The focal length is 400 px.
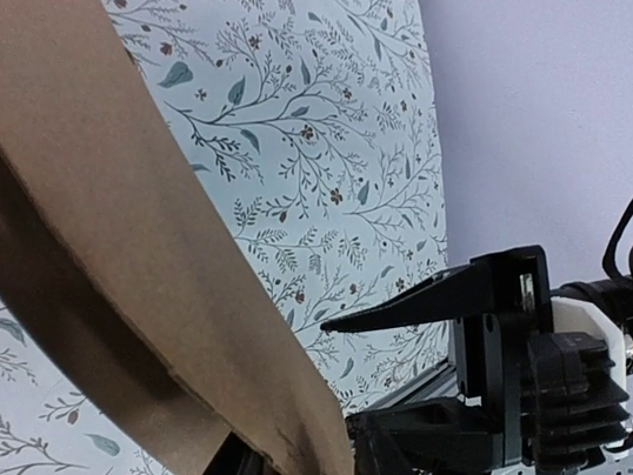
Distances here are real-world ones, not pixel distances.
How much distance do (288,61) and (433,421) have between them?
348mm

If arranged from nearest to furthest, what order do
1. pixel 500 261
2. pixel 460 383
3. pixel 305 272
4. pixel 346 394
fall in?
pixel 500 261 < pixel 460 383 < pixel 305 272 < pixel 346 394

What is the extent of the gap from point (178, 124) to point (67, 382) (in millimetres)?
212

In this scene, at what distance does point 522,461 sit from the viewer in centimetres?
14.4

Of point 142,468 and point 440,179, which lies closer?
point 142,468

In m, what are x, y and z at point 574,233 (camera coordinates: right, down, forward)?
(0.399, -0.003, 0.533)

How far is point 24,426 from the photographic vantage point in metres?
0.200

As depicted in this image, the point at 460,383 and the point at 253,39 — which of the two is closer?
the point at 460,383

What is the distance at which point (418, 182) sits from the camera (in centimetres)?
55.9

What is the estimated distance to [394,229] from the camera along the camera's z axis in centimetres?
51.0

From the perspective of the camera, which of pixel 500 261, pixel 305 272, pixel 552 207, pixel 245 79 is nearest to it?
pixel 500 261

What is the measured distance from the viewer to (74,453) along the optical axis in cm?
22.3

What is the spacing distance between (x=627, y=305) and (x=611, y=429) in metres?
0.118

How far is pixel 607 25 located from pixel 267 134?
0.562 meters

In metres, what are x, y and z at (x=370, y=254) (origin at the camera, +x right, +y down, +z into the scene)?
(0.063, 0.020, 0.470)

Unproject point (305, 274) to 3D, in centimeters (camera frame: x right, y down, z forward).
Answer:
(-1.1, 3.6, 39.3)

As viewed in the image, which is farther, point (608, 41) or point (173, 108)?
point (608, 41)

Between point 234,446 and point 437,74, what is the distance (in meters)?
0.729

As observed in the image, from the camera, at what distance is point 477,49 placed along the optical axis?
0.614m

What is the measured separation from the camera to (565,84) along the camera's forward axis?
0.519 metres

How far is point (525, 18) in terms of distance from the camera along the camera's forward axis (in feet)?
1.790

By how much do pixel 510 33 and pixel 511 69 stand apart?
0.068m

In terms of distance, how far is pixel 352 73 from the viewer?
45.8cm
